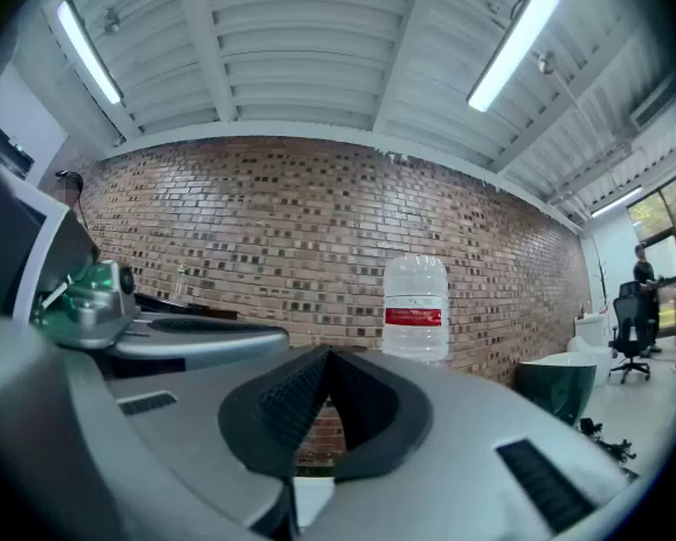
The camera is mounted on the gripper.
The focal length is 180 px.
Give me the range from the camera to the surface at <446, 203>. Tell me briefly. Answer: Depth: 1301 mm.
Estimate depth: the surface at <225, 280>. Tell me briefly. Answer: Roughly 930 mm.
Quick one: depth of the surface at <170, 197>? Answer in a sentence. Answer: The depth is 969 mm.
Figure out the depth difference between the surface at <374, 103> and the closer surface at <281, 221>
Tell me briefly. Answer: Around 194 mm deeper.
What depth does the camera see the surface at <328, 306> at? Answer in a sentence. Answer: The camera is 991 mm from the surface at <328, 306>.
